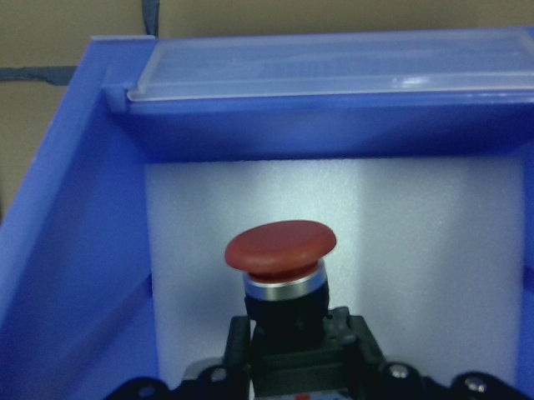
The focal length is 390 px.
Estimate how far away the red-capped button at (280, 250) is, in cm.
14.8
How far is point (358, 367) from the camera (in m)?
0.128
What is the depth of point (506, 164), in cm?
17.6
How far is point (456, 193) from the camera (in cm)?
17.8
